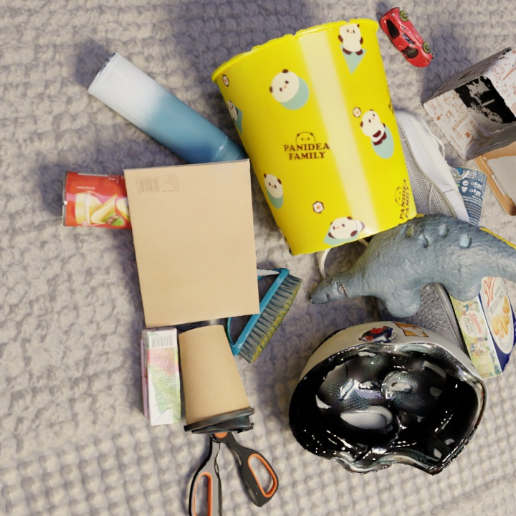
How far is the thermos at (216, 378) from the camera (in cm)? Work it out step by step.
Edges: (215, 324), (215, 432)
True size parallel to the image plane ~ 14.3 cm
Apparent size = 432 - 324 = 108 px
Focal length ~ 660 px
Distance from the camera = focal length * true size / apparent size = 660 * 14.3 / 108 = 87.4 cm
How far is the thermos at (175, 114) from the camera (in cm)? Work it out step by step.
Edges: (104, 62), (241, 159)
True size parallel to the image plane ~ 22.2 cm
Apparent size = sqrt((241 - 104)**2 + (159 - 62)**2) = 168 px
Distance from the camera = focal length * true size / apparent size = 660 * 22.2 / 168 = 87.2 cm
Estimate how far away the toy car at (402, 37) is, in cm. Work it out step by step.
Edges: (387, 11), (427, 66)
True size parallel to the image plane ~ 10.9 cm
Apparent size = sqrt((427 - 387)**2 + (66 - 11)**2) = 68 px
Distance from the camera = focal length * true size / apparent size = 660 * 10.9 / 68 = 105.8 cm
